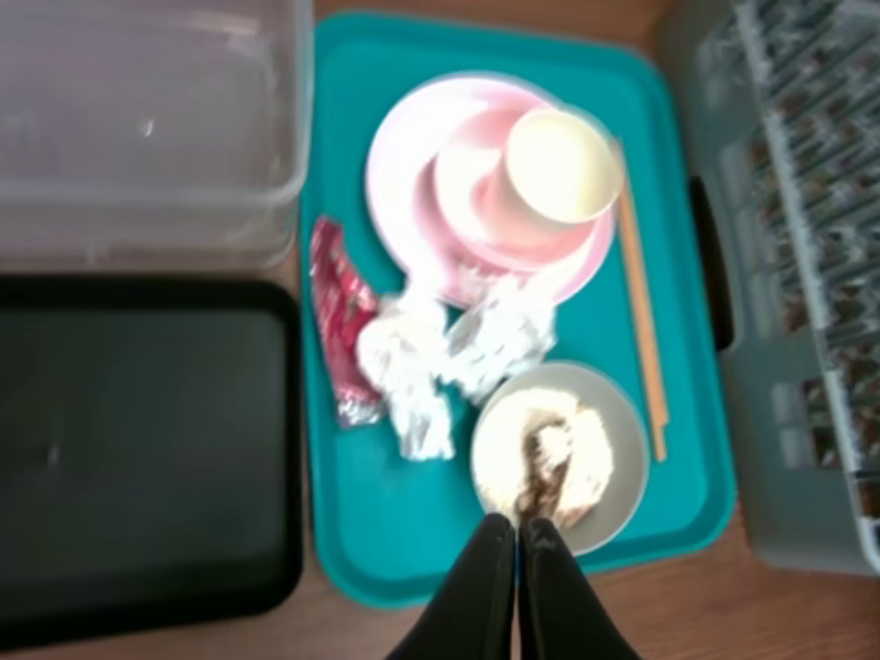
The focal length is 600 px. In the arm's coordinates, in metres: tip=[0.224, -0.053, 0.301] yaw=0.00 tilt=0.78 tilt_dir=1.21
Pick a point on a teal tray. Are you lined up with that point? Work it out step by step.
Teal tray: pixel (396, 506)
Where the gripper would land if lowered vertically: (351, 502)
Offset right in the image ≈ 0.028 m
Offset up in the image ≈ -0.002 m
Image right, in the arm's axes = (cos(yaw), sin(yaw)) = (cos(0.00), sin(0.00)) = (1.000, 0.000)
Image up, in the arm's axes = (-sin(yaw), cos(yaw)) = (0.000, 1.000)
Move = offset right × image right + offset up × image up = 0.028 × (1.000, 0.000) + (-0.002) × (0.000, 1.000) = (0.028, -0.002) m
Goal = tip + move = (0.224, -0.053) + (0.028, -0.002) = (0.252, -0.055) m
Length of the move = √(0.028² + (-0.002)²) = 0.028 m
Lined up (within 0.02 m)? 0.028 ≥ 0.02, so no
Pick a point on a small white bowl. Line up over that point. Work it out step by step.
Small white bowl: pixel (567, 376)
Where the gripper would land if lowered vertically: (351, 502)
Offset right in the image ≈ 0.131 m
Offset up in the image ≈ 0.084 m
Image right, in the arm's axes = (cos(yaw), sin(yaw)) = (cos(0.00), sin(0.00)) = (1.000, 0.000)
Image up, in the arm's axes = (-sin(yaw), cos(yaw)) = (0.000, 1.000)
Move = offset right × image right + offset up × image up = 0.131 × (1.000, 0.000) + 0.084 × (0.000, 1.000) = (0.131, 0.084) m
Goal = tip + move = (0.224, -0.053) + (0.131, 0.084) = (0.355, 0.031) m
Length of the move = √(0.131² + 0.084²) = 0.156 m
Lined up before the move (within 0.02 m)? 0.156 ≥ 0.02, so no
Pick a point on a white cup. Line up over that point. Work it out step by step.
White cup: pixel (556, 184)
Where the gripper would land if lowered vertically: (351, 502)
Offset right in the image ≈ 0.098 m
Offset up in the image ≈ 0.191 m
Image right, in the arm's axes = (cos(yaw), sin(yaw)) = (cos(0.00), sin(0.00)) = (1.000, 0.000)
Image up, in the arm's axes = (-sin(yaw), cos(yaw)) = (0.000, 1.000)
Move = offset right × image right + offset up × image up = 0.098 × (1.000, 0.000) + 0.191 × (0.000, 1.000) = (0.098, 0.191) m
Goal = tip + move = (0.224, -0.053) + (0.098, 0.191) = (0.322, 0.138) m
Length of the move = √(0.098² + 0.191²) = 0.215 m
Lined up before the move (within 0.02 m)? 0.215 ≥ 0.02, so no
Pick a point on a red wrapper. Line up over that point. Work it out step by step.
Red wrapper: pixel (343, 296)
Where the gripper would land if lowered vertically: (351, 502)
Offset right in the image ≈ -0.018 m
Offset up in the image ≈ 0.124 m
Image right, in the arm's axes = (cos(yaw), sin(yaw)) = (cos(0.00), sin(0.00)) = (1.000, 0.000)
Image up, in the arm's axes = (-sin(yaw), cos(yaw)) = (0.000, 1.000)
Move = offset right × image right + offset up × image up = -0.018 × (1.000, 0.000) + 0.124 × (0.000, 1.000) = (-0.018, 0.124) m
Goal = tip + move = (0.224, -0.053) + (-0.018, 0.124) = (0.206, 0.071) m
Length of the move = √((-0.018)² + 0.124²) = 0.125 m
Lined up before the move (within 0.02 m)? 0.125 ≥ 0.02, so no
